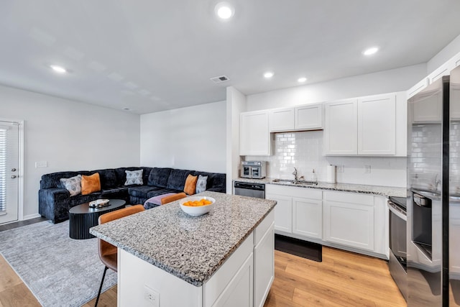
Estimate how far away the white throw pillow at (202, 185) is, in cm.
397.5
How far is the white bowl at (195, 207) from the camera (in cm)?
144.1
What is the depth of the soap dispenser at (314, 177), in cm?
320.8
